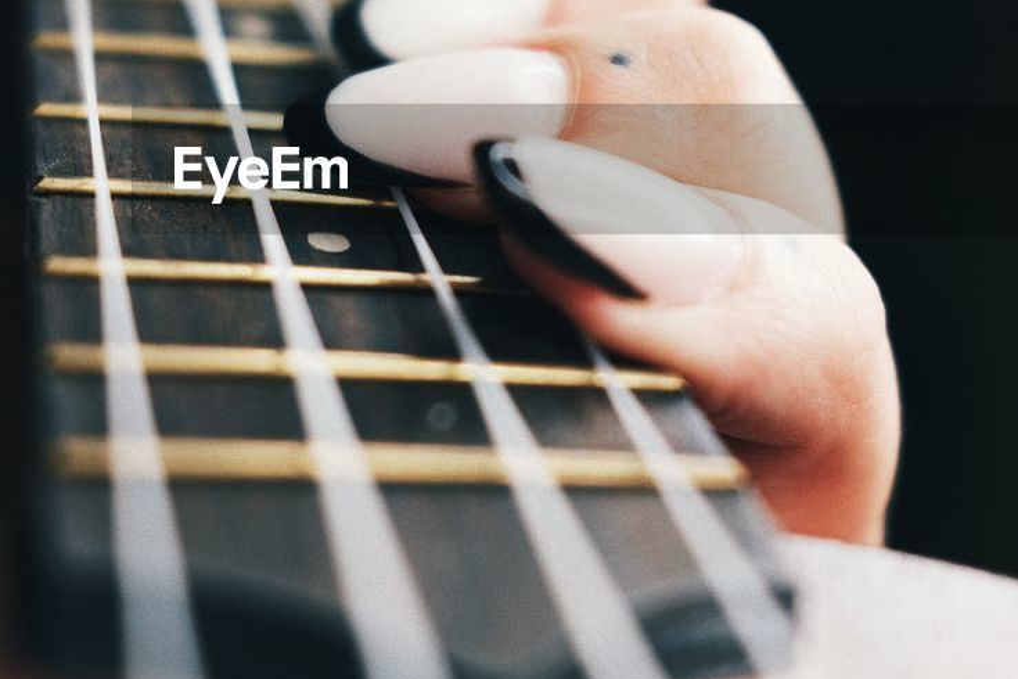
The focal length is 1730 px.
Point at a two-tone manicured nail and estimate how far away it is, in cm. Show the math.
Pixel: (431, 114)
Edges: (290, 139), (567, 85)
Apparent span = √((567 - 290)² + (139 - 85)²) = 282 px
True span ≈ 2.2 cm
Distance = focal length · true span / apparent span = 1730 · 2.2 / 282 = 13.5 cm
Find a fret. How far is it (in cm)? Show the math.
Pixel: (385, 462)
Edges: (50, 456), (747, 477)
Apparent span = √((747 - 50)² + (477 - 456)²) = 697 px
True span ≈ 4.5 cm
Distance = focal length · true span / apparent span = 1730 · 4.5 / 697 = 11.2 cm
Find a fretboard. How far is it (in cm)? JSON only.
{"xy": [341, 287], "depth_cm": 12.8}
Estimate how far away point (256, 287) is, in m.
0.126
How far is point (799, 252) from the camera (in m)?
0.133
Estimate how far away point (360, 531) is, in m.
0.105
